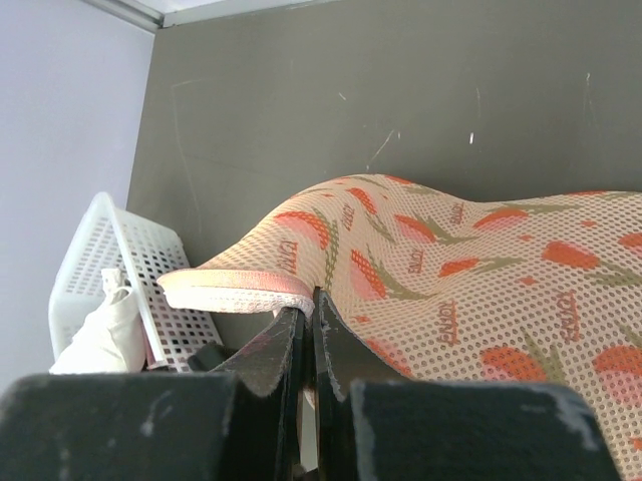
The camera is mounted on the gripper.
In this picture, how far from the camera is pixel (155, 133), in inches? About 24.1 inches.
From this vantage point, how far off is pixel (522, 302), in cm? About 17.5 centimeters.
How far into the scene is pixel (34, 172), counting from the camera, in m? About 0.607 meters.
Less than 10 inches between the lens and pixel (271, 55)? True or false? False.
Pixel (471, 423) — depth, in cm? About 3.2 centimeters.
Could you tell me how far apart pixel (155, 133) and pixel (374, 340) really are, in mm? About 572 millimeters.
